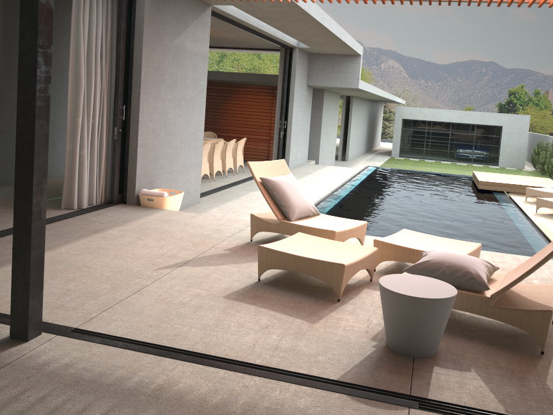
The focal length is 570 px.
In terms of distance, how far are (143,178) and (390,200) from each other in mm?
5674

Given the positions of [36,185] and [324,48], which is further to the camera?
[324,48]

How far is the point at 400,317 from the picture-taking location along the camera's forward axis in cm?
349

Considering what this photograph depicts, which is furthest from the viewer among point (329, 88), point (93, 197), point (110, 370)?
point (329, 88)

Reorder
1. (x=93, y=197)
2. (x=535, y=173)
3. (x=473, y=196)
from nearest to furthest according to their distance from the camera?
(x=93, y=197) → (x=473, y=196) → (x=535, y=173)

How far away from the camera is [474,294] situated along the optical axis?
12.8ft

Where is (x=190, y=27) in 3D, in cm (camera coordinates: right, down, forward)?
(-130, -270, 841)

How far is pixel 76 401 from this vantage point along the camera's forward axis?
2737 mm

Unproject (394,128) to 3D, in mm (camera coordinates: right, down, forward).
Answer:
(6467, -4320, 31201)

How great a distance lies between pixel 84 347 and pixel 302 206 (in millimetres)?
3134

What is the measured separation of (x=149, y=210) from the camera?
7.27 meters

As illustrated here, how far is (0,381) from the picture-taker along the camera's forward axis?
2855 millimetres

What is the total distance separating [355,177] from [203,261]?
1026 centimetres

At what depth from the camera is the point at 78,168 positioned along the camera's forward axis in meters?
6.88

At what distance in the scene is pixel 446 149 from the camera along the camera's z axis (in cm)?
3080

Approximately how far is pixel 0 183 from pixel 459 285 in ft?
21.8

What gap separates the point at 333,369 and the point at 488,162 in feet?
96.2

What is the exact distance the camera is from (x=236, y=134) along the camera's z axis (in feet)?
66.9

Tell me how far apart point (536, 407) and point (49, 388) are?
2.43 meters

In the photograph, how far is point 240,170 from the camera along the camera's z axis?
47.4 feet

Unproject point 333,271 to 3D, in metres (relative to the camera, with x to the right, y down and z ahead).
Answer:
(0.43, 0.48, 4.40)

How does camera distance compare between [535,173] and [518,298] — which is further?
[535,173]
